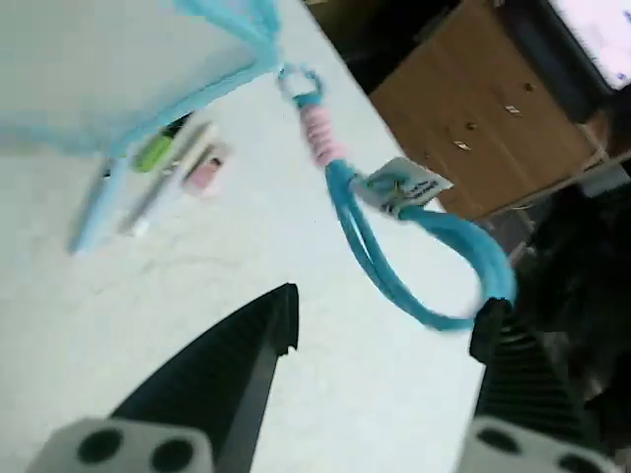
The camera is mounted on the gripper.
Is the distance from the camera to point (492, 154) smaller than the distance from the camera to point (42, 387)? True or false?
False.
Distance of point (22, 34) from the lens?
0.40 meters.
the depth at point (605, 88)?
1.03 meters.
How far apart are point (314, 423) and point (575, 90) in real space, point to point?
1.02 meters.
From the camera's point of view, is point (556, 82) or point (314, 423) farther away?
Point (556, 82).
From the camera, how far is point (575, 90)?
1.04 meters.
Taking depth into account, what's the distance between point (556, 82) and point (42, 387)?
1.10 meters.
